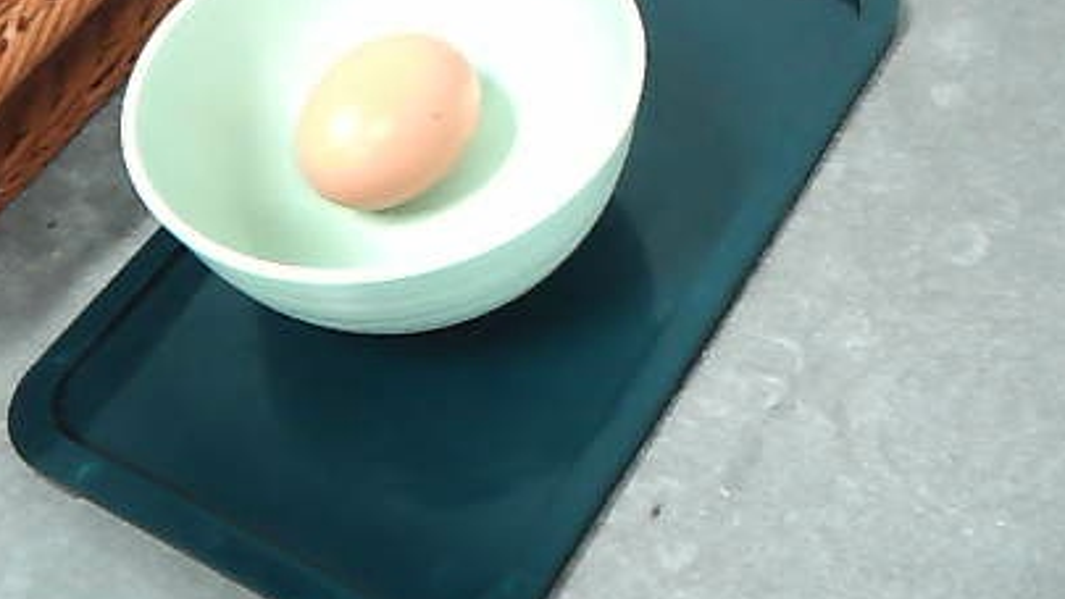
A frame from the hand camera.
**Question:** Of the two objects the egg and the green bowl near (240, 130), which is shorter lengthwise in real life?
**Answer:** the egg

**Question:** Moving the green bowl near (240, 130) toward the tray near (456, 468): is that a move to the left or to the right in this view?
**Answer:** right

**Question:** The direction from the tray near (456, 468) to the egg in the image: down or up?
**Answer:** up

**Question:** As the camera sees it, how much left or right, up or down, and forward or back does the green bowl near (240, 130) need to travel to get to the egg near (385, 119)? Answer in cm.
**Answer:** 4.0 cm to the right; 0.2 cm up; 0.5 cm back

